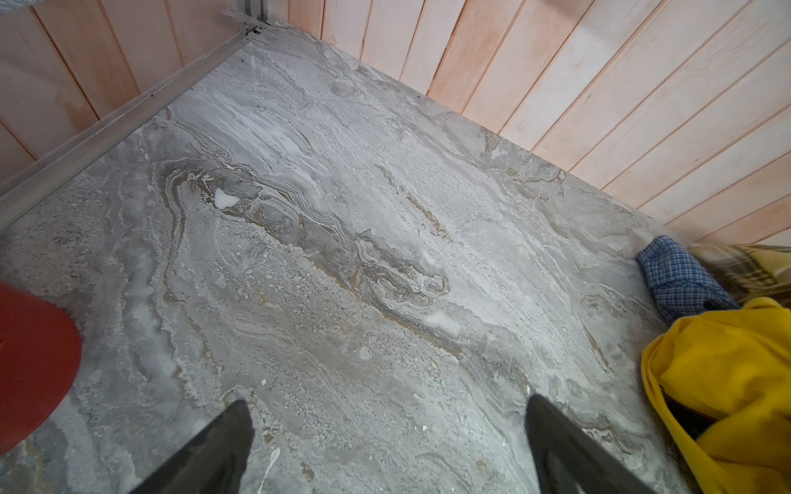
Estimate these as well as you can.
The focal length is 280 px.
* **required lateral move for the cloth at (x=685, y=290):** right
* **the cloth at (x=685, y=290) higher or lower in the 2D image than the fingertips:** higher
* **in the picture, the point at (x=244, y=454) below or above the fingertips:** below
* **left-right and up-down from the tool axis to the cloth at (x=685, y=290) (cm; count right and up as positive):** 36.5, -10.1
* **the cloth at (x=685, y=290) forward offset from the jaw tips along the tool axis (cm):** 21.6
